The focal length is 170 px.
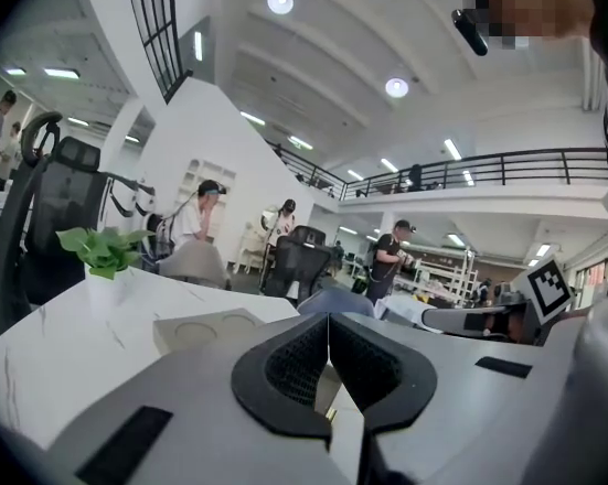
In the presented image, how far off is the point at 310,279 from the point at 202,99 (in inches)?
164.17

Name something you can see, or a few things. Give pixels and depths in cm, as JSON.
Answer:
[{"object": "container", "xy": [204, 333], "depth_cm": 29.5}]

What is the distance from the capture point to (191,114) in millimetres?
2583

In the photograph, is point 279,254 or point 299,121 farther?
point 299,121

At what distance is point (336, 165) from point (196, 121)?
5939mm

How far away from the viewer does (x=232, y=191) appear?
123.34 inches

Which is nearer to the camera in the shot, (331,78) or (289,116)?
(331,78)

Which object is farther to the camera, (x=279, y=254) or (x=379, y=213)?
(x=379, y=213)

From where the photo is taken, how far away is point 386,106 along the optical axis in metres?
4.079

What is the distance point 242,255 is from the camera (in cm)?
331.8

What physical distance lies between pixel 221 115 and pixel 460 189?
5.139m

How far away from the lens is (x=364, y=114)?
4.735 meters

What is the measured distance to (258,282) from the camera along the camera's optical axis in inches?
118.76

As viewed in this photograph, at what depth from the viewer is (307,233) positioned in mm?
1409

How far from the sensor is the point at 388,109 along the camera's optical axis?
4.168 m

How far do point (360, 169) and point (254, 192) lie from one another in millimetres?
5945

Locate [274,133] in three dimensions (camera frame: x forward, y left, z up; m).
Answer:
(7.054, 1.525, 5.131)

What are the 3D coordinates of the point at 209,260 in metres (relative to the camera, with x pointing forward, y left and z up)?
(1.119, 0.669, -0.132)
